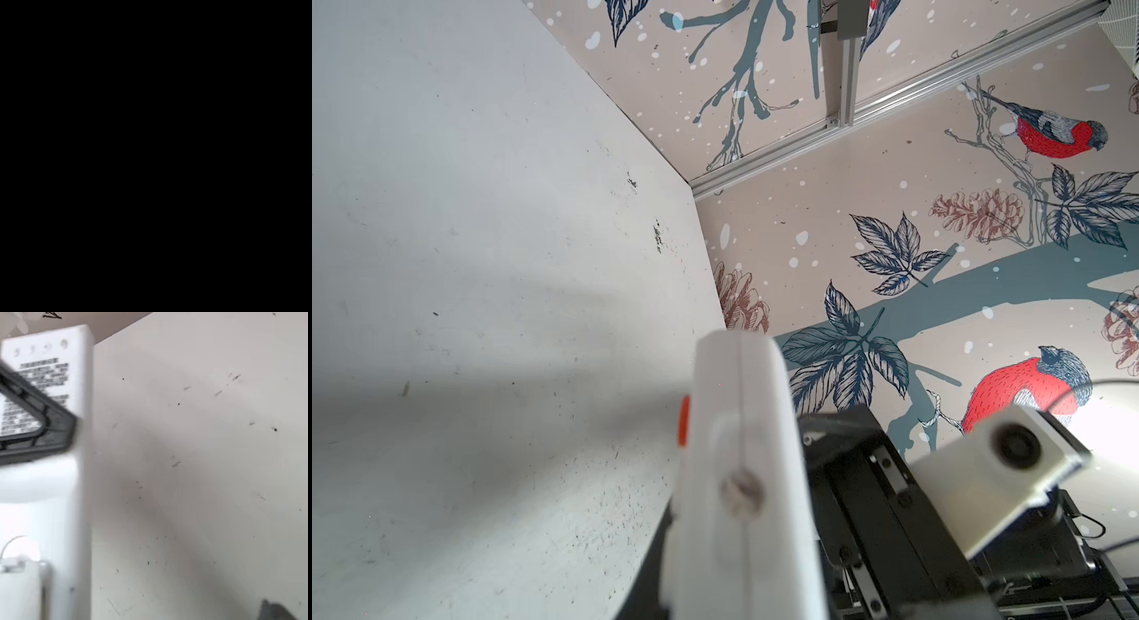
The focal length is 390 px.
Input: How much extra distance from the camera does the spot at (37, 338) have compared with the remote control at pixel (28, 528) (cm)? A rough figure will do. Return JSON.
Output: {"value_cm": 3}
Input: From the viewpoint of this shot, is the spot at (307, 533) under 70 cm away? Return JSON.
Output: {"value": true}
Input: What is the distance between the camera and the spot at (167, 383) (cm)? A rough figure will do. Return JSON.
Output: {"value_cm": 51}
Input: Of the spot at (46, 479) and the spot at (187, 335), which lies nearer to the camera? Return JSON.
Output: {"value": "spot at (46, 479)"}
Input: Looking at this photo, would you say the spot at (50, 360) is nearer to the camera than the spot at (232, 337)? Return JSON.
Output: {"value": true}
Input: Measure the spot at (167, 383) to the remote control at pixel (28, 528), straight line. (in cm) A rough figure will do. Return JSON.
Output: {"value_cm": 38}
